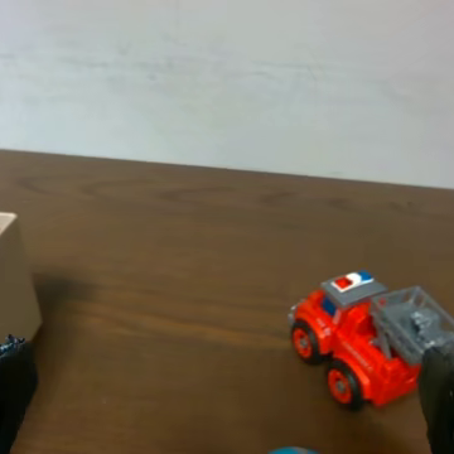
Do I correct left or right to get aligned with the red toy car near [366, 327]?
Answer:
Right.
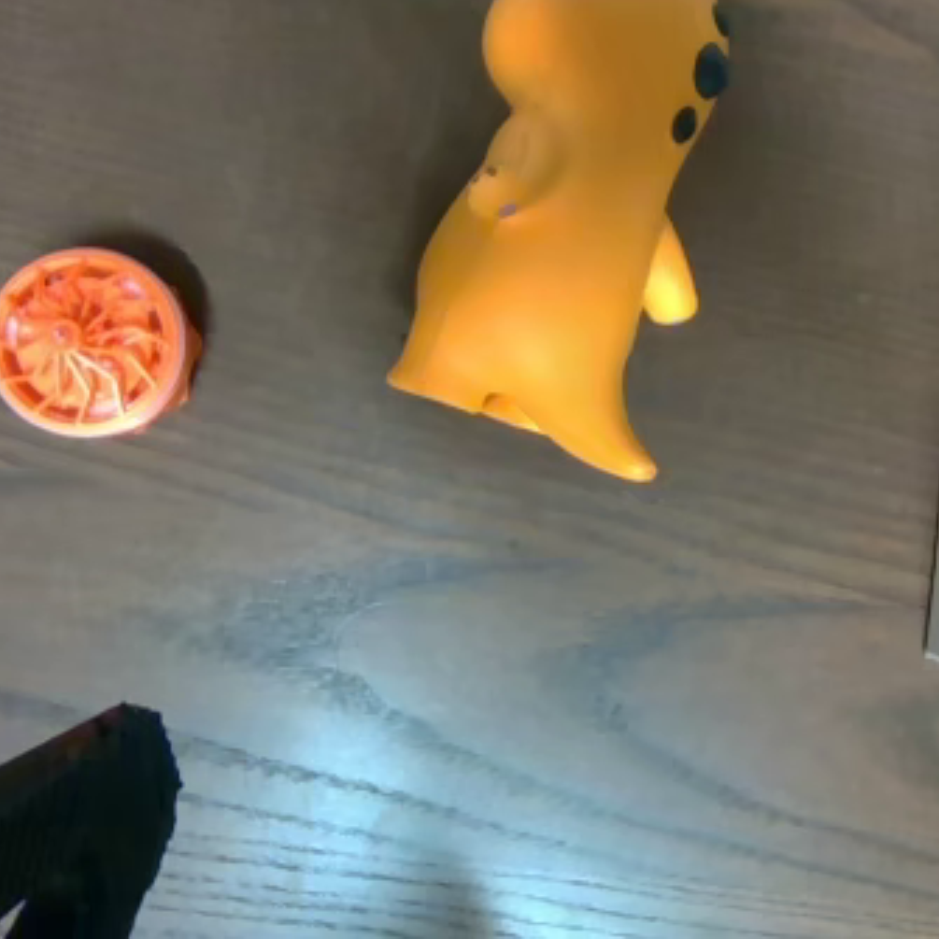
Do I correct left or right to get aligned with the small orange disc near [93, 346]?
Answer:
Left.
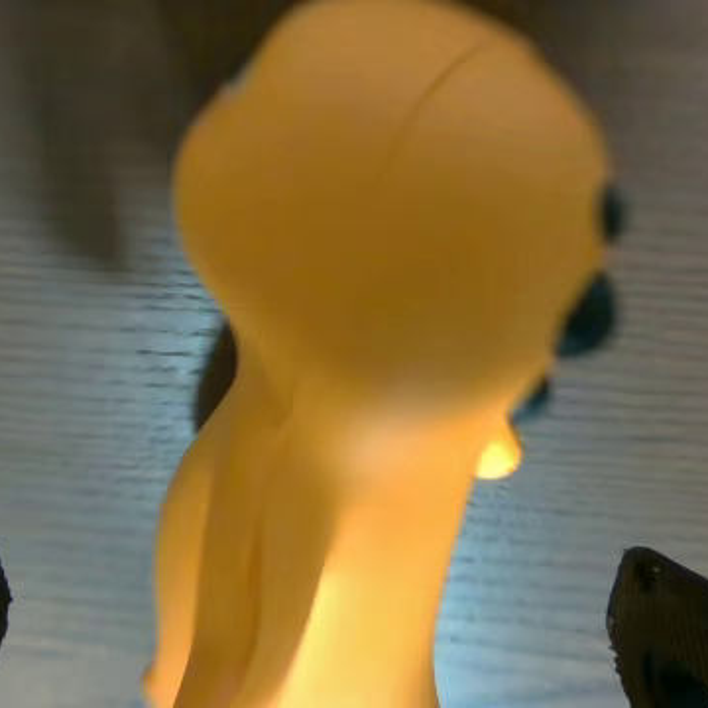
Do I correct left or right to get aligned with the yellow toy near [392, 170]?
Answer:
Right.
